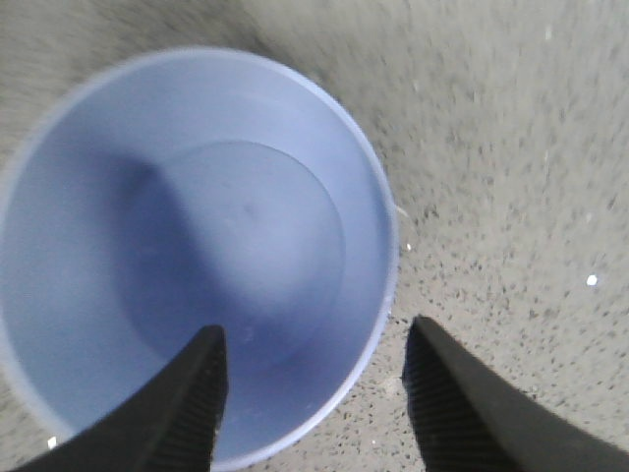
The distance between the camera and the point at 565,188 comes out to 9.1 in.
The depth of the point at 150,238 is 8.8 in.
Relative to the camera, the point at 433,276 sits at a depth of 9.1 in.
